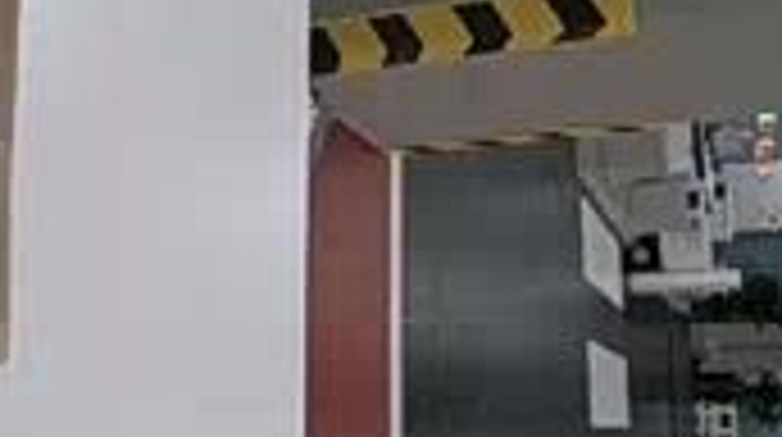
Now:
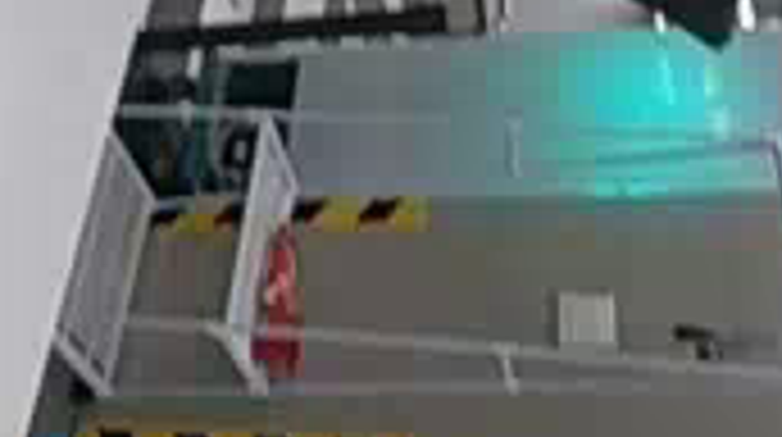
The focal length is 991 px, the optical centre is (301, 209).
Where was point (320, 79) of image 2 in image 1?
out of view
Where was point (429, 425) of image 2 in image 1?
out of view
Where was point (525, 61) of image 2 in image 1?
out of view
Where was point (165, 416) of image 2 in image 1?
[357, 7]
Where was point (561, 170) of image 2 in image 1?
out of view
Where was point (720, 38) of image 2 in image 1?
out of view
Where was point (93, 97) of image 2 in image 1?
out of view
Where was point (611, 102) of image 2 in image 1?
out of view
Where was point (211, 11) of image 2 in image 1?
out of view
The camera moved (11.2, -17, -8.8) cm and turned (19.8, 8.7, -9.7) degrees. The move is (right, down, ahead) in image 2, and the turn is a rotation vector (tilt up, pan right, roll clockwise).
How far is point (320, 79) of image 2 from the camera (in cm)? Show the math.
Same point in image 1: out of view, so can't triangulate
Depth ≈ 284.3 cm
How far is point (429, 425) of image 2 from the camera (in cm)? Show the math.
Same point in image 1: out of view, so can't triangulate
Depth ≈ 213.2 cm
